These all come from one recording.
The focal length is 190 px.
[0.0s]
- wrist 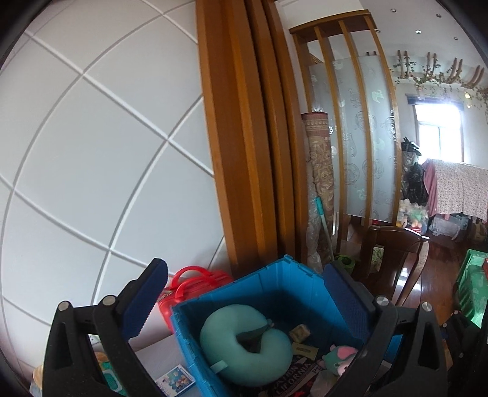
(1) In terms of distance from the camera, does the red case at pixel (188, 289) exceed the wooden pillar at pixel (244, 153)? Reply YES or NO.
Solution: NO.
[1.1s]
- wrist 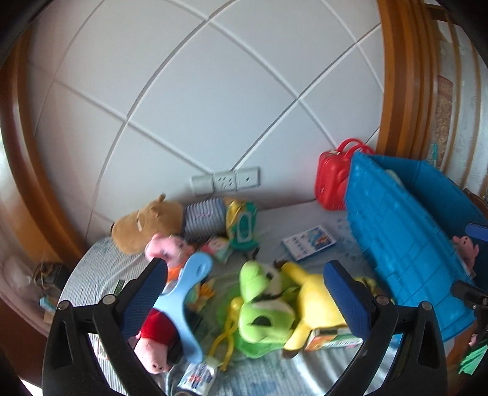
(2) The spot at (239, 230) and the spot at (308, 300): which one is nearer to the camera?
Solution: The spot at (308, 300).
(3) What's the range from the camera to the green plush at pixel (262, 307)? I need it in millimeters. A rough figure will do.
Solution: 326 mm.
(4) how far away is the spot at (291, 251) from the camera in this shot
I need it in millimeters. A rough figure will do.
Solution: 569 mm.
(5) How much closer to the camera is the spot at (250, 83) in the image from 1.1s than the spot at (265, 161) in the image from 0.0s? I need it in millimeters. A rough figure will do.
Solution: 174 mm.
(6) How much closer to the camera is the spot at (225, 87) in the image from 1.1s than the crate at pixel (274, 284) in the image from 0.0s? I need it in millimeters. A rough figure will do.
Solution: 83 mm.
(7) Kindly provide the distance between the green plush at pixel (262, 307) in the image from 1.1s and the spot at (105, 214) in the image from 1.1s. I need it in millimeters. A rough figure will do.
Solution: 716 mm.
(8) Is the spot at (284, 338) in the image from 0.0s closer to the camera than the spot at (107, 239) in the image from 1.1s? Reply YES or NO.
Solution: YES.
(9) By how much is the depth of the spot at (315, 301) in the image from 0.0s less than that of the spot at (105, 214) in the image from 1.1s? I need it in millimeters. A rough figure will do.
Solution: 151 mm.
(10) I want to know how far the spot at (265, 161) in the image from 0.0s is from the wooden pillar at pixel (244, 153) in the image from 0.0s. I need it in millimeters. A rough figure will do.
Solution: 86 mm.
